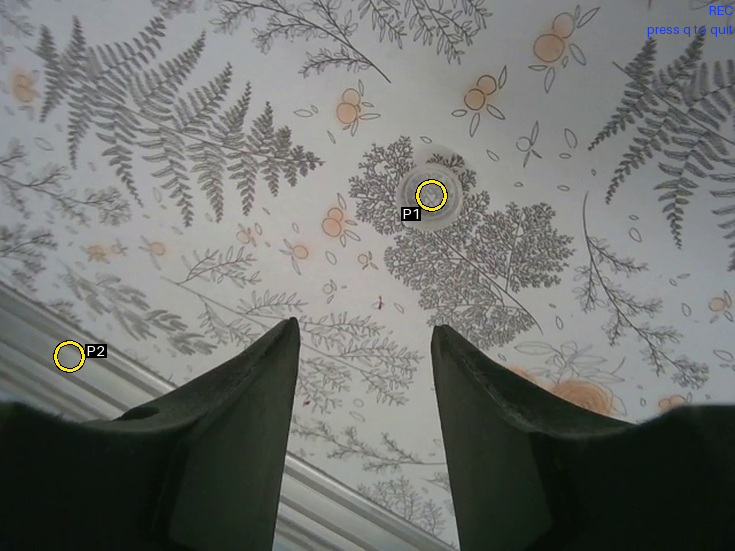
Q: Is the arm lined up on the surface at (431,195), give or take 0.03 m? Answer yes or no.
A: No
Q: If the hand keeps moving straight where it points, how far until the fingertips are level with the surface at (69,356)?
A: Approximately 0.077 m
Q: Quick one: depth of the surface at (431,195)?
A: Approximately 0.231 m
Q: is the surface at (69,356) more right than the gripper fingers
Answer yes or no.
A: No
